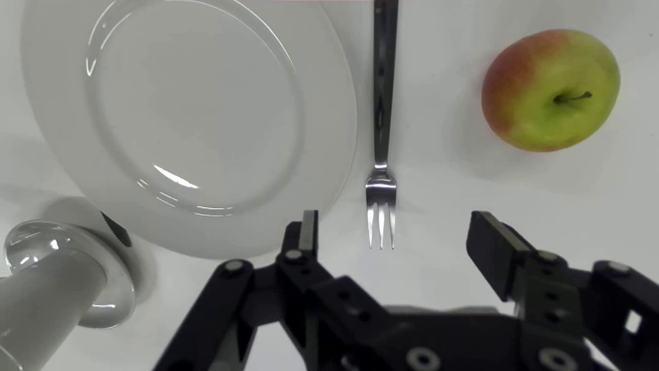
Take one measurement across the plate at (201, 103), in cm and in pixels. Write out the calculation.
Actual size ≈ 25.9 cm
Edge pixels: (39, 129), (356, 129)
Size in the image = 356 − 39 = 317 px
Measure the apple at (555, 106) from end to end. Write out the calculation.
Actual size ≈ 6.6 cm
Edge pixels: (533, 34), (568, 147)
Size in the image = √((568 − 533)² + (147 − 34)²) = 118 px
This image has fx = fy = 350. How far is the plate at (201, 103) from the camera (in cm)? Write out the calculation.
Distance from the camera = focal length × actual size ÷ size in the image = 350 × 25.9 ÷ 317 = 28.6 cm
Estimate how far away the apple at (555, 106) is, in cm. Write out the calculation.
Distance from the camera = focal length × actual size ÷ size in the image = 350 × 6.6 ÷ 118 = 19.6 cm
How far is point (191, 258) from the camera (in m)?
0.361
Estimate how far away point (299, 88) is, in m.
0.258
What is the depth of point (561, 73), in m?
0.183
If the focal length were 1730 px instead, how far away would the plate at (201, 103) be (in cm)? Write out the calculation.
Distance from the camera = focal length × actual size ÷ size in the image = 1730 × 25.9 ÷ 317 = 141.3 cm
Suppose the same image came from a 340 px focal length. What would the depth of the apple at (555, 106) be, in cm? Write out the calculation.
Distance from the camera = focal length × actual size ÷ size in the image = 340 × 6.6 ÷ 118 = 19.0 cm
